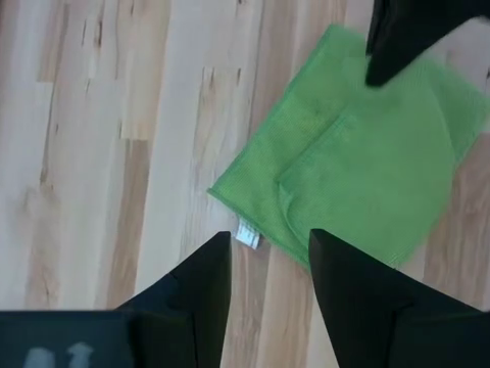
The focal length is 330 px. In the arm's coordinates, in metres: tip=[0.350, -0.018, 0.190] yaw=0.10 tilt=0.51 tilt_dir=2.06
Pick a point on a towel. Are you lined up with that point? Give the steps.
Towel: pixel (369, 175)
Going straight down, the gripper lands at: (294, 233)
Error right in the image ≈ 0.065 m
Error up in the image ≈ 0.051 m
Image right, in the arm's axes = (cos(yaw), sin(yaw)) = (cos(0.10), sin(0.10)) = (0.995, 0.100)
Image up, in the arm's axes = (-sin(yaw), cos(yaw)) = (-0.100, 0.995)
Move = error right × image right + error up × image up = 0.065 × (0.995, 0.100) + 0.051 × (-0.100, 0.995) = (0.060, 0.057) m
Target = tip + move = (0.350, -0.018) + (0.060, 0.057) = (0.410, 0.039) m
Distance to move = √(0.060² + 0.057²) = 0.083 m
Lined up (within 0.02 m)? 0.083 ≥ 0.02, so no
